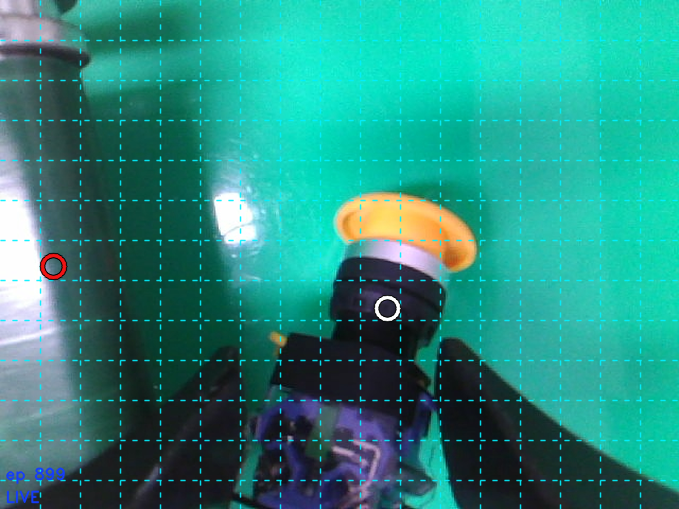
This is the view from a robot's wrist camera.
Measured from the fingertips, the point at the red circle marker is 65 mm away.
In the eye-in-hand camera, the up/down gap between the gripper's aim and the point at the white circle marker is 15 mm up.
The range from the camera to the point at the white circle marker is 118 mm.
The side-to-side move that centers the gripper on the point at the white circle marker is 9 mm right.
